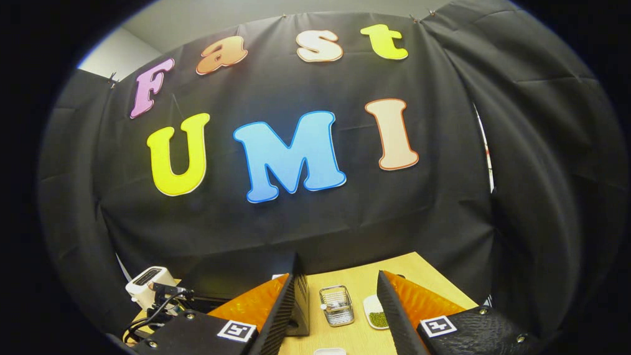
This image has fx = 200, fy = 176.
How long would a straight line from pixel (224, 160) to pixel (498, 216) be in metres? Answer: ~1.106 metres.
Range to pixel (190, 101) in metres? Answer: ~0.602 metres.
How far does the camera sit from pixel (233, 177) in metres? Answer: ~0.635 metres.
Let me know the depth of pixel (414, 234). Measure in metres. Answer: ~0.682 metres.
How far into the scene is pixel (328, 43), counting from the camera in metres? Answer: ~0.651 metres.
